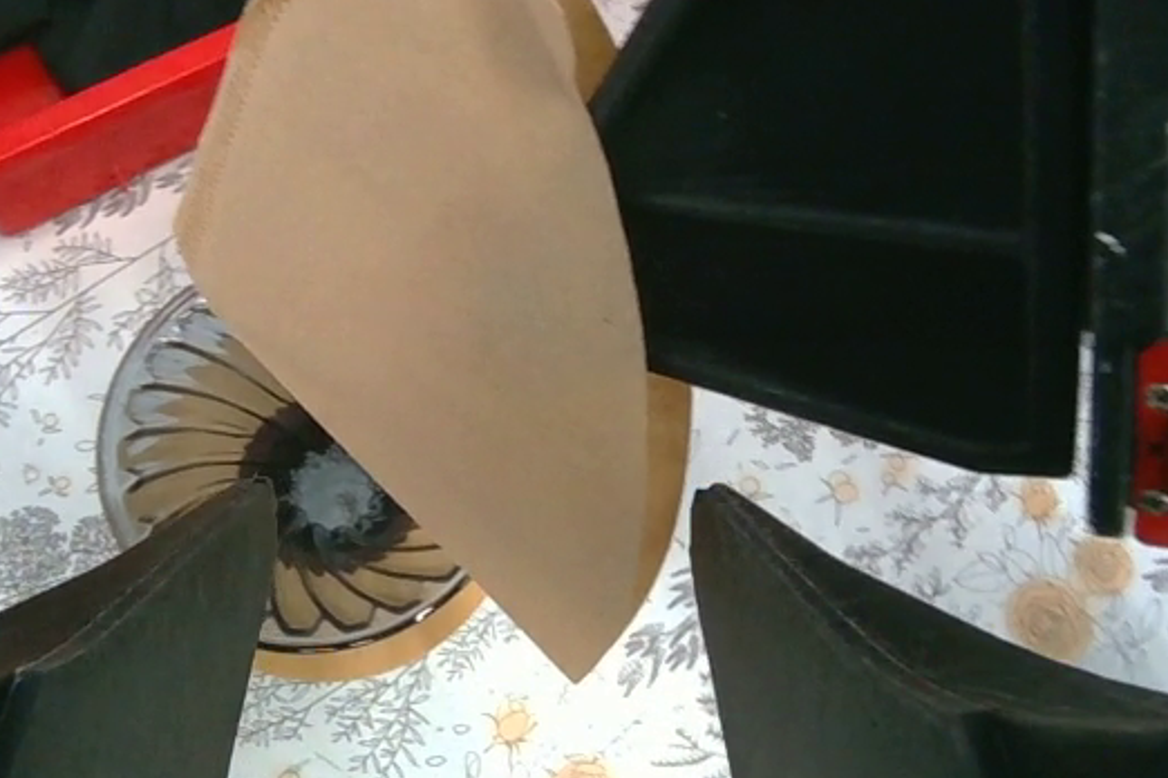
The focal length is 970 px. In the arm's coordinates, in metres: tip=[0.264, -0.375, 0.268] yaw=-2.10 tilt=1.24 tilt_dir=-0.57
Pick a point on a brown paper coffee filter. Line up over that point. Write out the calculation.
Brown paper coffee filter: pixel (399, 217)
Spot straight below the gripper: (481, 512)
Error right in the picture ~ -0.015 m
Error up in the picture ~ 0.035 m
Picture right, in the arm's axes = (cos(yaw), sin(yaw)) = (cos(-2.10), sin(-2.10)) = (-0.505, -0.863)
Picture up, in the arm's axes = (-sin(yaw), cos(yaw)) = (0.863, -0.505)
Move = error right * picture right + error up * picture up = -0.015 * (-0.505, -0.863) + 0.035 * (0.863, -0.505) = (0.038, -0.005) m
Target = tip + move = (0.264, -0.375) + (0.038, -0.005) = (0.302, -0.380) m
Distance to move = sqrt(0.038**2 + (-0.005)**2) = 0.038 m
Lined up to begin with (within 0.02 m)? 0.038 >= 0.02, so no
